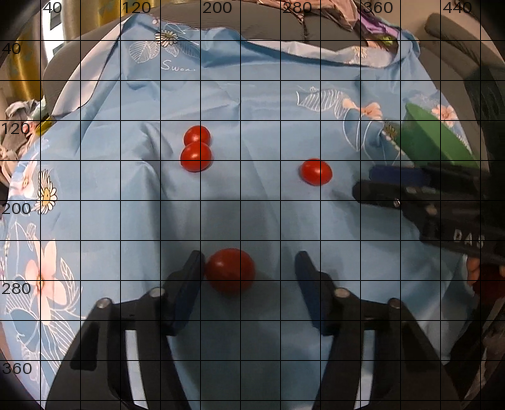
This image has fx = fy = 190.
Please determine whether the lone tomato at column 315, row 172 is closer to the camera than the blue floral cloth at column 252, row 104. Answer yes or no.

Yes.

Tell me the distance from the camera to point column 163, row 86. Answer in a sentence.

Its depth is about 25.9 cm.

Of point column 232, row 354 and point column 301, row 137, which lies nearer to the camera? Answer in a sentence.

The nearer one is point column 232, row 354.

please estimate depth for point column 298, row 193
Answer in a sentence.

That's 17.4 cm.

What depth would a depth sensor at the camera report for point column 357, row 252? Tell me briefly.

About 14.4 cm.

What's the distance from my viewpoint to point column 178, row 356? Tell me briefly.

8.7 cm, roughly.

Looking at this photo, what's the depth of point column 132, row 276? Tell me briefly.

About 11.4 cm from the camera.

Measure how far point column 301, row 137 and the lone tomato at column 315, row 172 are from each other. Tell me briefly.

Straight line: 7.3 cm.

